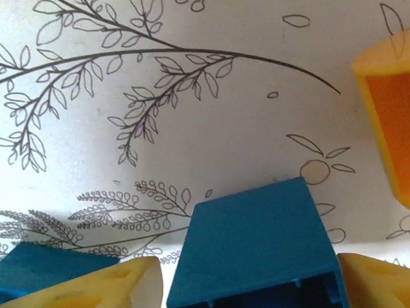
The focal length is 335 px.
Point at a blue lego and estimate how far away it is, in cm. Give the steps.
Position in the image: (263, 273)
Opposite edges: (166, 302), (339, 260)
Size in the image = √((339 - 166)² + (302 - 260)²) = 178 px
Physical size ≈ 3.5 cm
Depth = focal length × physical size / size in the image = 335 × 3.5 / 178 = 6.6 cm
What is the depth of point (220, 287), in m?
0.068
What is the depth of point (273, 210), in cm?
8.6
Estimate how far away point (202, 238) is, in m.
0.084
